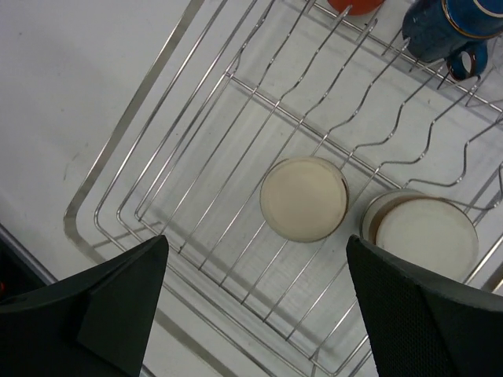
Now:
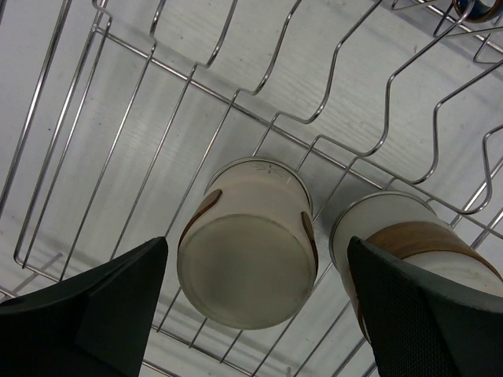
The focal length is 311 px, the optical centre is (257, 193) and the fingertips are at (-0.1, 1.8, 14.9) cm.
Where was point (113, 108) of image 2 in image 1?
[221, 124]
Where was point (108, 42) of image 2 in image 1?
[231, 82]
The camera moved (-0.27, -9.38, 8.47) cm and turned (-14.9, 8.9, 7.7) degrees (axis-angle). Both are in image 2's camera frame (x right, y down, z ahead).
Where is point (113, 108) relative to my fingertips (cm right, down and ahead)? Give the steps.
Match in image 1: (221, 124)
Lens distortion: small
Corrected for the turn = (221, 124) rotated by (14.9, -8.9, -7.7) degrees = (148, 38)
Disparity in y = 38 - 108 = -70 px
Pixels from centre = 38 - 193 = -155 px
Depth = (focal length * move down - pixels from centre * move ahead) / disparity = (311 * (-9.38) - (-155) * 8.47) / (-70) = (-2917.18 - (-1312.85)) / (-70) = -1604.33 / (-70) = 22.9 cm
Right of the camera ~ -10.8 cm
Down from the camera ~ -6.3 cm
From the fingertips = (right, down, depth) - fingertips = (-10.8, -6.3, 22.9) - (-0.1, 1.8, 14.9) = (-10.7, -8.1, 8.0) cm
Between the fingers? no
